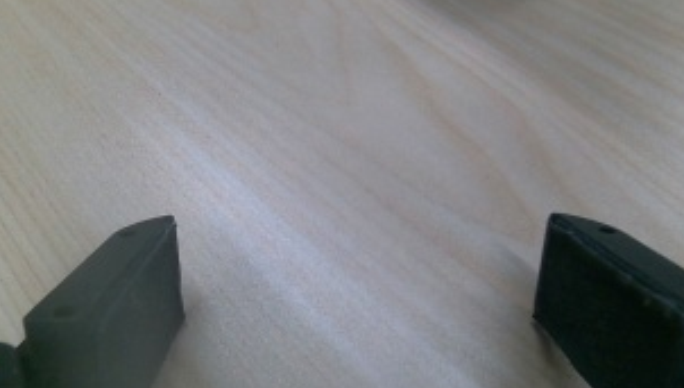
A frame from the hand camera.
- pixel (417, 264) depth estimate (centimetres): 11.1
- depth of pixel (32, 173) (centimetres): 11.9
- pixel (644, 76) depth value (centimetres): 14.2
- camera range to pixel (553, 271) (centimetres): 8.7
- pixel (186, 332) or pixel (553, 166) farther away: pixel (553, 166)
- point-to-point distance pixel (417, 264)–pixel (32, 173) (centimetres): 9.7
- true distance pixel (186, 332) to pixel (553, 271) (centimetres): 7.3
